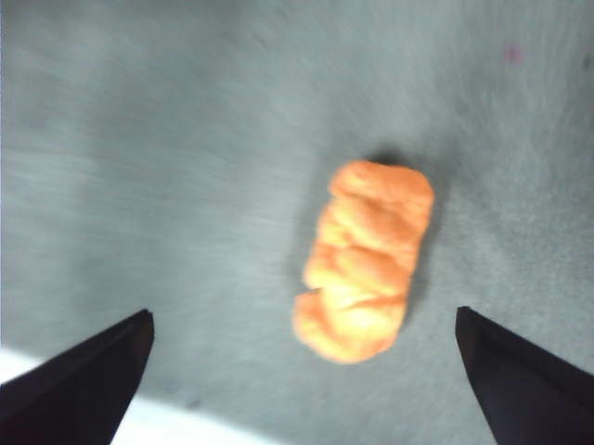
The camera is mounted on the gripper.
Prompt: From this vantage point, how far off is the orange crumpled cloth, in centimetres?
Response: ~21.5 centimetres

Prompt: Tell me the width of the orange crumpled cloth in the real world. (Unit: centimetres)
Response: ~5.5 centimetres

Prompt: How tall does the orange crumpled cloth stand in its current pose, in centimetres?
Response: ~4.5 centimetres

